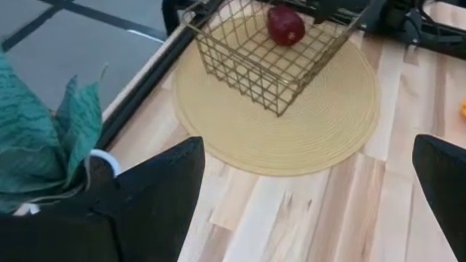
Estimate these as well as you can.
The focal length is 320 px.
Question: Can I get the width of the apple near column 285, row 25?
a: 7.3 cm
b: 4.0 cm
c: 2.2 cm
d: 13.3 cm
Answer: a: 7.3 cm

